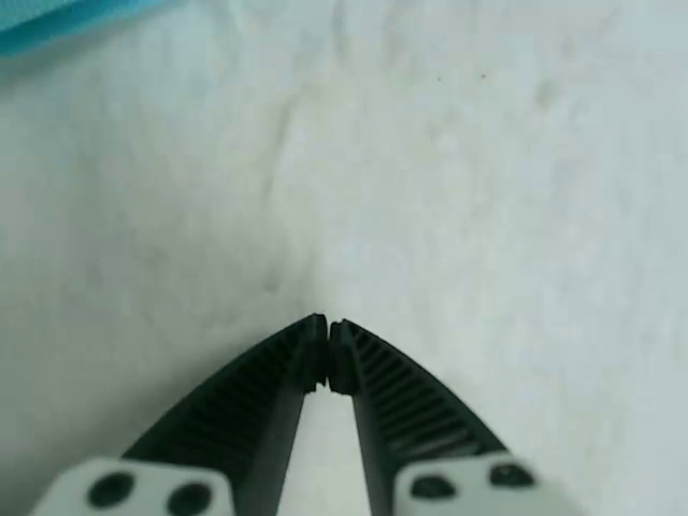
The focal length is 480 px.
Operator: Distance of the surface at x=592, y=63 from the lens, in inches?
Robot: 7.3 inches.
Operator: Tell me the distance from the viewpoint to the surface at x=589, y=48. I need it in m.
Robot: 0.186 meters.
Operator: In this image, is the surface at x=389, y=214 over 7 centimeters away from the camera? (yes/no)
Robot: Yes.
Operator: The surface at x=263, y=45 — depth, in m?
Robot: 0.162 meters.
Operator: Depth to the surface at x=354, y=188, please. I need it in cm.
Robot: 16.5 centimeters.
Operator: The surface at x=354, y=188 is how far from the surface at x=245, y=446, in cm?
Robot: 9.8 centimeters.
